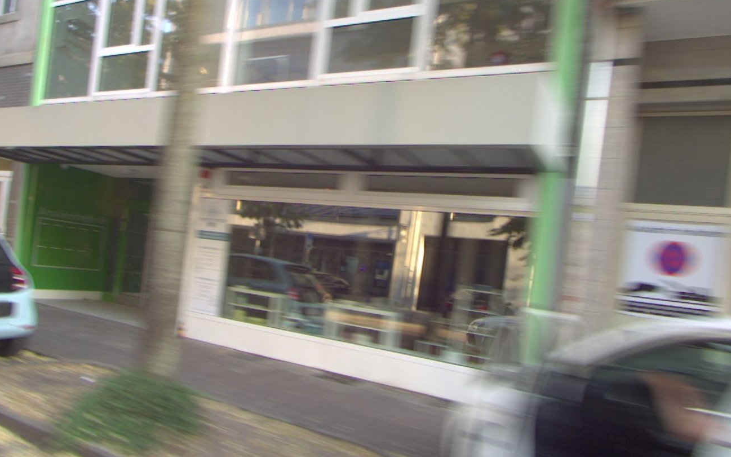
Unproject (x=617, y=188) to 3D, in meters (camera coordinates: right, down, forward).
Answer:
(2.56, -0.38, 5.97)

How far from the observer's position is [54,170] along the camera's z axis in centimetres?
1070

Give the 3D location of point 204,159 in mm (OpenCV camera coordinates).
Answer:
(-2261, -929, 7745)

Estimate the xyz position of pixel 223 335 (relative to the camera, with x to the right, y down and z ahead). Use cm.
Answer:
(-210, 152, 799)

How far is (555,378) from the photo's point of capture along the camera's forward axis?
2.90 m

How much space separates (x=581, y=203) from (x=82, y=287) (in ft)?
32.6

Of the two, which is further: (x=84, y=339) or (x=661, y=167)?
(x=84, y=339)

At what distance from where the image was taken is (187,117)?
421 cm

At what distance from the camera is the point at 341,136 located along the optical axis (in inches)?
230

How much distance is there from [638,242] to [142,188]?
34.2 ft

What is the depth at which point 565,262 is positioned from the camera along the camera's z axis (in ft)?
20.0

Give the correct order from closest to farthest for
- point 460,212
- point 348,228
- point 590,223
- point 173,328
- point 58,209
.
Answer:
point 173,328 < point 590,223 < point 460,212 < point 58,209 < point 348,228

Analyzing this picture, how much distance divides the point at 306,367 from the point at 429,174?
113 inches

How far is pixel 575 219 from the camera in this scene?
238 inches

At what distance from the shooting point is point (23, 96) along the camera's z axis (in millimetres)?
10772

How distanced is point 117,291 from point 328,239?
5684mm

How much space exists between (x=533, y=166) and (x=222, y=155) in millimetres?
3770

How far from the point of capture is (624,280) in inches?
266

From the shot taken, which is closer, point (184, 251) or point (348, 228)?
point (184, 251)

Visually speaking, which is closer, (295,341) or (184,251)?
(184,251)

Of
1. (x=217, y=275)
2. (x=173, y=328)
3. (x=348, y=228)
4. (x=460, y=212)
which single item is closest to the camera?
(x=173, y=328)

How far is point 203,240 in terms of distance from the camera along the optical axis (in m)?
8.36

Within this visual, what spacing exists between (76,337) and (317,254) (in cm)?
814
